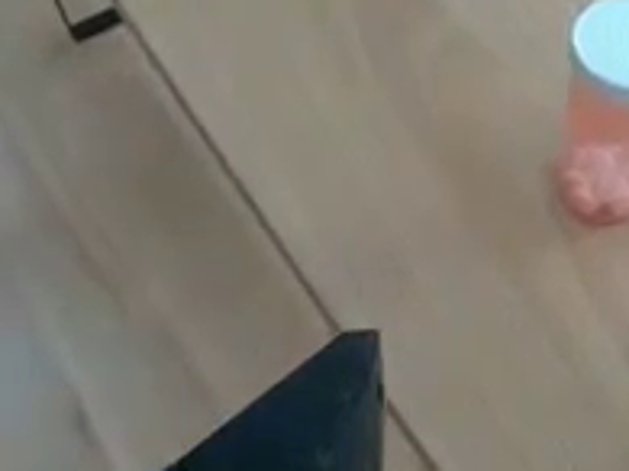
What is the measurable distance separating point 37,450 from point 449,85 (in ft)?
0.730

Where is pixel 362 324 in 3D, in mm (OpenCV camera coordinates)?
(13, 22, 260)

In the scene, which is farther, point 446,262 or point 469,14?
point 469,14

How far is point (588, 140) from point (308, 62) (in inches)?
3.70

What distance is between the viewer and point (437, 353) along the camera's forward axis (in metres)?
0.254

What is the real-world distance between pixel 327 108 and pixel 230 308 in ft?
0.526

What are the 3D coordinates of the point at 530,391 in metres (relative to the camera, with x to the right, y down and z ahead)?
(0.052, 0.037, 0.246)

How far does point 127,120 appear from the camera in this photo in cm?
48.9

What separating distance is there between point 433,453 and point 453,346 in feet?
0.088

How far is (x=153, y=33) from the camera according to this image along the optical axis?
0.315 m

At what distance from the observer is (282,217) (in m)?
0.279

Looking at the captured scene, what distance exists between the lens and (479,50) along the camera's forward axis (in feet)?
0.983

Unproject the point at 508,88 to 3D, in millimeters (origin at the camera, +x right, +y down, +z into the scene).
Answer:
(56, -42, 292)

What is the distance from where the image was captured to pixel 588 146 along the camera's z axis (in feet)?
0.807

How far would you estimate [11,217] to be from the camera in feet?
1.536

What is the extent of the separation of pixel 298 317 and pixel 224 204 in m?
0.064

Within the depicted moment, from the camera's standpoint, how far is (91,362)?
1.412ft

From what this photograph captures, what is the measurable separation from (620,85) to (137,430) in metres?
0.260

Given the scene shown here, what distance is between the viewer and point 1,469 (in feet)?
1.352
